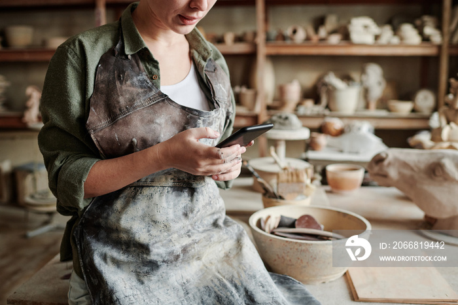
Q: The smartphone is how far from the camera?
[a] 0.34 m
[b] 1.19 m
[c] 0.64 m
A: [b]
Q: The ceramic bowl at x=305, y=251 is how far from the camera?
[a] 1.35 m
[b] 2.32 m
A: [a]
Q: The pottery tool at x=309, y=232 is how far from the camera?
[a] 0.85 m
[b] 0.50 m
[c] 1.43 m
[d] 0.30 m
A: [c]
